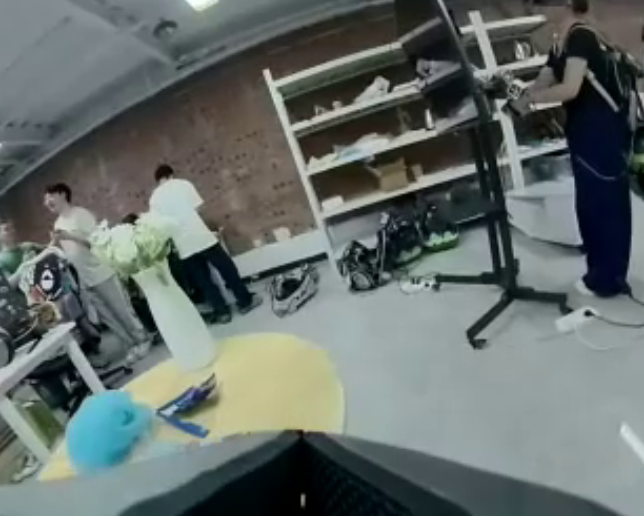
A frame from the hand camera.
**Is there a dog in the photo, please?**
No, there isn't.

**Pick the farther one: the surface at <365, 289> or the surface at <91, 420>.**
surface at <365, 289>

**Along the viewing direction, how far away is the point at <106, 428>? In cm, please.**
40

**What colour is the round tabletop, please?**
The round tabletop is yellow.

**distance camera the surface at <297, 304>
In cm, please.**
257

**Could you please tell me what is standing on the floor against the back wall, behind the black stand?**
White shelving

